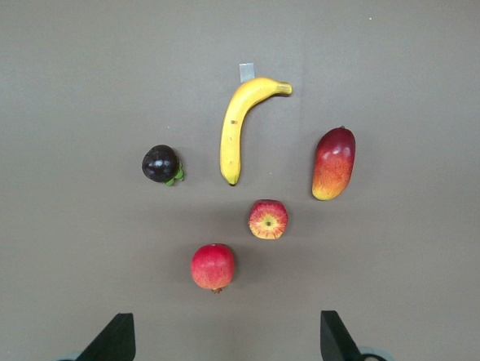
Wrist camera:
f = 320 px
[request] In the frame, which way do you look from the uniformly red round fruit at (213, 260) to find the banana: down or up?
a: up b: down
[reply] a
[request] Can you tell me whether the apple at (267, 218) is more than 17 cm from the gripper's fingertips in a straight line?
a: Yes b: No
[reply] a
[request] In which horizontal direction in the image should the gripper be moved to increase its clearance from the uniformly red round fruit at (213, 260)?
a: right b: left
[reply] a
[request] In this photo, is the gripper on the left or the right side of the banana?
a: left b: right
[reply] a
